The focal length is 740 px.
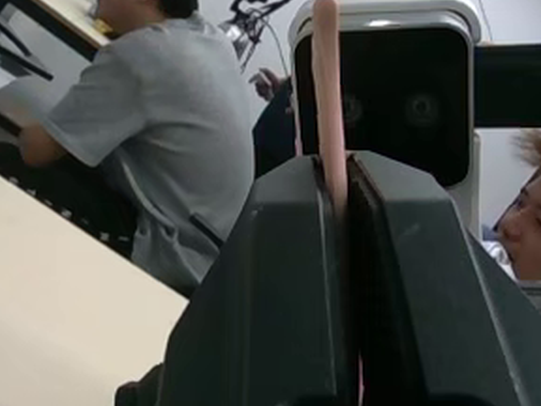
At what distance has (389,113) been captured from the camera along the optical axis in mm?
184

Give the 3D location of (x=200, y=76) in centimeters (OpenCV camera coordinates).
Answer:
(-13.2, -23.6, 136.2)

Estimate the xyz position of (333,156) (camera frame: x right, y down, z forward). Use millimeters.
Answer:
(7, -6, 88)

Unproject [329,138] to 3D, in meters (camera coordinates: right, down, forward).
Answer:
(0.007, -0.008, 0.090)

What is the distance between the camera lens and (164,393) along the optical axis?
67 mm

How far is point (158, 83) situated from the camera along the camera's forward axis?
1.333 m

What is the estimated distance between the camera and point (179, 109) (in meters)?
1.357

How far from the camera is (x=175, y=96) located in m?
1.348

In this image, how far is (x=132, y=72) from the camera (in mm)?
1332

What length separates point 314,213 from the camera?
74 millimetres

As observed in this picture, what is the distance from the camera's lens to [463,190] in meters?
0.185

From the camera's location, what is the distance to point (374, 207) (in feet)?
0.253
